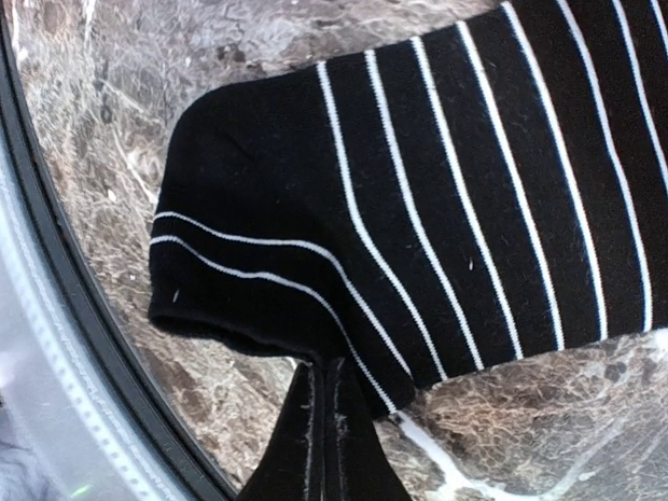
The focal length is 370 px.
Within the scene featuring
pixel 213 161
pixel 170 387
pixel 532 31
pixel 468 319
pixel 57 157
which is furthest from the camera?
pixel 57 157

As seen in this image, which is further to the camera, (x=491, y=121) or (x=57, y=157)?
(x=57, y=157)

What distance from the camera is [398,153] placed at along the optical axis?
84 mm

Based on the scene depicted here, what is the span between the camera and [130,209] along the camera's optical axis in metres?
0.14

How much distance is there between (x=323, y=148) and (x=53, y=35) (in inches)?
8.86

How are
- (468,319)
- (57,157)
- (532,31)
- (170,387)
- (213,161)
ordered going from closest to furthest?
1. (532,31)
2. (468,319)
3. (213,161)
4. (170,387)
5. (57,157)

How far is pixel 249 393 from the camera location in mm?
120

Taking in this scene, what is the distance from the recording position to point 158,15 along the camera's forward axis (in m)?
0.12

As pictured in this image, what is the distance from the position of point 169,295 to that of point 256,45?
0.08m

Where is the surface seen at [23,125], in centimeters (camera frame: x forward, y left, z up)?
(19.3, 22.8, 9.2)

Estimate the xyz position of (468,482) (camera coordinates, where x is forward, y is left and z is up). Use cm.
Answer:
(9.0, -4.1, -6.9)

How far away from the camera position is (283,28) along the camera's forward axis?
0.312 ft

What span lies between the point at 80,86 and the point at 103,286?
0.350 ft

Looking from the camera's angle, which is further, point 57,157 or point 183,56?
point 57,157

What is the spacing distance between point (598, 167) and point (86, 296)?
0.22m

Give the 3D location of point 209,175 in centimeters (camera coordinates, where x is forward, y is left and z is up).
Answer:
(11.0, 3.9, 2.4)

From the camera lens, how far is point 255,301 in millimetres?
105

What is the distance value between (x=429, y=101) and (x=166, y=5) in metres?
0.12

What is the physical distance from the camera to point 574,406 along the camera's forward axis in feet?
0.25

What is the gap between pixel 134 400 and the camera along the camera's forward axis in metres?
0.16

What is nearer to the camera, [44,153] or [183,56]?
[183,56]

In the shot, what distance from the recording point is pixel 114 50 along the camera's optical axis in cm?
13.3

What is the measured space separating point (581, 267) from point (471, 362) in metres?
0.04
